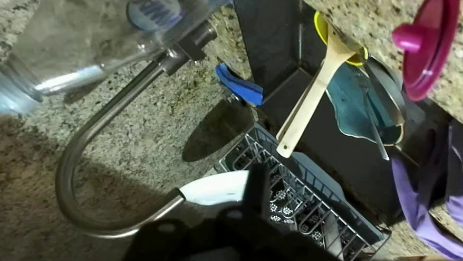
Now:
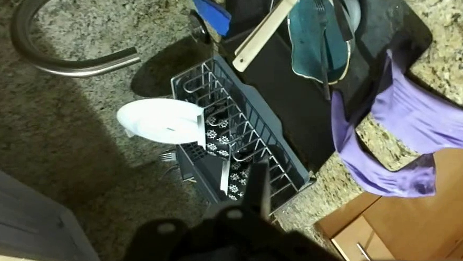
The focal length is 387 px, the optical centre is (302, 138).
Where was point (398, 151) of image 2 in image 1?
out of view
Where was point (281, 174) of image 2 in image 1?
[353, 235]
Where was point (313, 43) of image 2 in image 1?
[356, 99]
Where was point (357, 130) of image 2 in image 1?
[431, 212]
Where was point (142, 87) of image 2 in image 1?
[193, 155]
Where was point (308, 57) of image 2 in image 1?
[354, 115]
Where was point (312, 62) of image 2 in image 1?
[360, 120]
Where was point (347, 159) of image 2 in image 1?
[426, 237]
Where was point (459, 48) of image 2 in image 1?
out of view
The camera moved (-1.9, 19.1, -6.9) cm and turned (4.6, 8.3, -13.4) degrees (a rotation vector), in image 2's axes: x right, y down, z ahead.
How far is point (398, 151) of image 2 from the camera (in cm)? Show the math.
In image 1: out of view, so can't triangulate
Depth ≈ 55.9 cm
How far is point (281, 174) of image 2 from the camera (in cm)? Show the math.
In image 1: (353, 235)
Lens distortion: small
Without the rotation = (353, 235) rotated by (-4.6, -8.3, 13.4) degrees = (270, 271)
Shift in y = 271 - 174 = 97 px
Pixels from centre = 271 - 138 = 133 px
Depth = (focal length × move down - pixels from centre × move ahead) / shift = (387 × 19.1 - 133 × (-6.9)) / 97 = (7391.7 - (-917.7)) / 97 = 8309.4 / 97 = 85.7 cm
